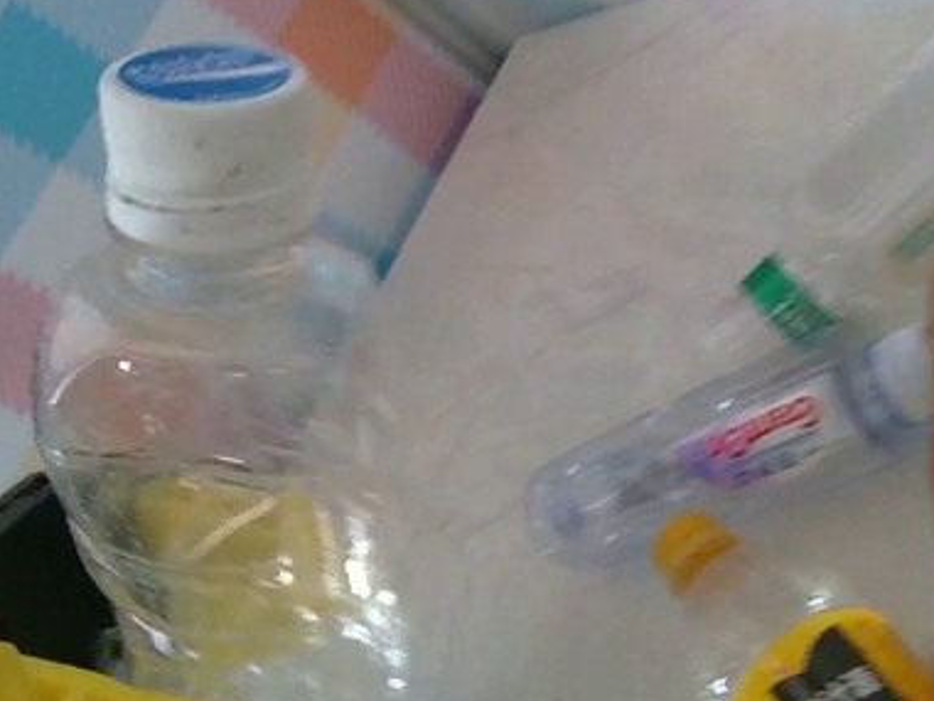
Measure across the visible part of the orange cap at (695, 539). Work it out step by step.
Actual span ≈ 2.8 cm
Edge pixels: (659, 569), (719, 521)
Span in pixels = √((719 - 659)² + (569 - 521)²) = 77 px
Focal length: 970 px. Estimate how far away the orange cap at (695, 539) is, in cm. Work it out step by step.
Distance = focal length × actual span / span in pixels = 970 × 2.8 / 77 = 35.3 cm
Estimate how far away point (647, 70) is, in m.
0.642
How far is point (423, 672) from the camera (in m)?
0.503
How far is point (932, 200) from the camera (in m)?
0.350
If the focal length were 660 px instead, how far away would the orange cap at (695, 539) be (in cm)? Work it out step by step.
Distance = focal length × actual span / span in pixels = 660 × 2.8 / 77 = 24.0 cm
